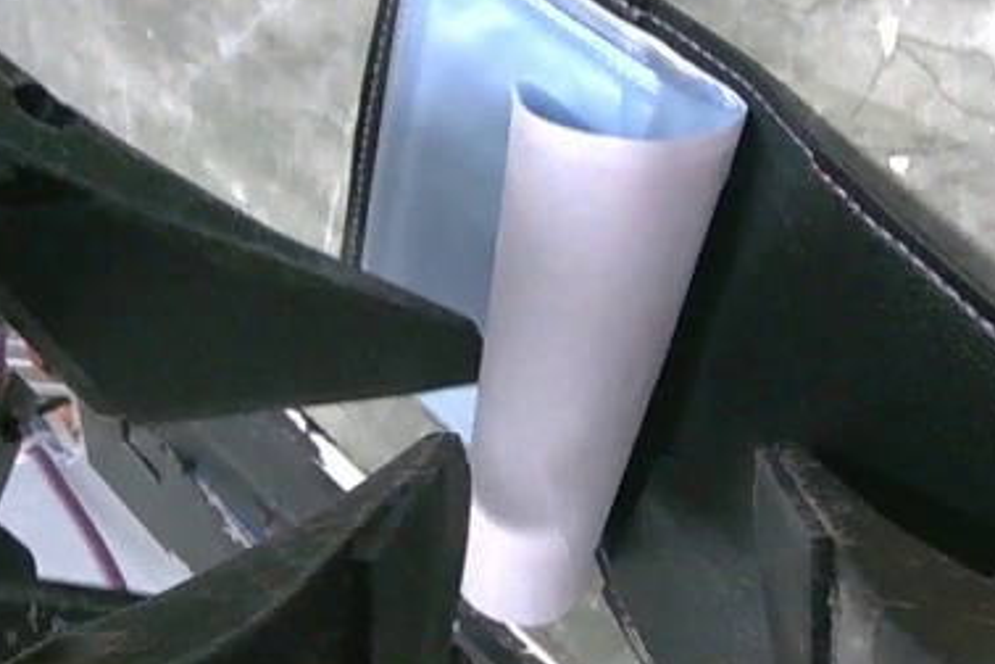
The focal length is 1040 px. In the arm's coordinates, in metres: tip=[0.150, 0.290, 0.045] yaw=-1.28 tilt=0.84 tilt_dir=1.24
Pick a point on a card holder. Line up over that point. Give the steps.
Card holder: at (838, 338)
Spot straight below the gripper: (744, 383)
Gap right in the image ≈ 0.016 m
Gap up in the image ≈ 0.013 m
Image right, in the arm's axes = (cos(yaw), sin(yaw)) = (cos(-1.28), sin(-1.28)) = (0.287, -0.958)
Image up, in the arm's axes = (-sin(yaw), cos(yaw)) = (0.958, 0.287)
Move = gap right * image right + gap up * image up = 0.016 * (0.287, -0.958) + 0.013 * (0.958, 0.287) = (0.017, -0.012) m
Goal = tip + move = (0.150, 0.290) + (0.017, -0.012) = (0.167, 0.278) m
Length of the move = sqrt(0.017^2 + (-0.012)^2) = 0.021 m
Lined up before the move (within 0.02 m)? 0.021 >= 0.02, so no
